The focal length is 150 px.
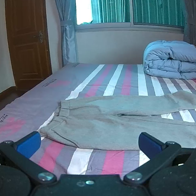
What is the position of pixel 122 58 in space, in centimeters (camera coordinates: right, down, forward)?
(33.5, -52.3, 191.4)

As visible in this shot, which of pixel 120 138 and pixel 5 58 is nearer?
pixel 120 138

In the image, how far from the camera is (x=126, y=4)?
1.69 meters

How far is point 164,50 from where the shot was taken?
40.91 inches

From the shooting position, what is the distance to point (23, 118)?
2.060ft

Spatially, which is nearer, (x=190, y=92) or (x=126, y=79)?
(x=190, y=92)

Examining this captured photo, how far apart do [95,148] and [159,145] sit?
37.4 centimetres

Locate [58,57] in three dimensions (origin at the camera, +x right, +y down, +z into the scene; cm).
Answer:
(-56.6, -58.2, 205.6)

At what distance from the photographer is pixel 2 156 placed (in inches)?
2.90

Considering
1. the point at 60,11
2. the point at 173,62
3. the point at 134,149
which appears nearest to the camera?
the point at 134,149

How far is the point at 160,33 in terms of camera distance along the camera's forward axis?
171.0 cm

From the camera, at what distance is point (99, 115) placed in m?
0.62

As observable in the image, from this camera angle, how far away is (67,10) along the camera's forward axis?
1639mm

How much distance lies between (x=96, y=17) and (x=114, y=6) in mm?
303

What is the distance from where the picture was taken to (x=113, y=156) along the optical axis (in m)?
0.41

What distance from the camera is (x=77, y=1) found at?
69.77 inches

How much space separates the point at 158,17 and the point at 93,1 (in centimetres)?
92.0

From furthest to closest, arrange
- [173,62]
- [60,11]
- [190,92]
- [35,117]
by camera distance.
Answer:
[60,11] > [173,62] > [190,92] > [35,117]

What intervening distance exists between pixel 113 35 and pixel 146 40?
1.412 ft

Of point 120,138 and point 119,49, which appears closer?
point 120,138

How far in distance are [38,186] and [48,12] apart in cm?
225.0

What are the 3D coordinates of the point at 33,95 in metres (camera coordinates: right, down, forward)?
(-0.401, -0.014, 0.862)

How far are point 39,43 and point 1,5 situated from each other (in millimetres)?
1060
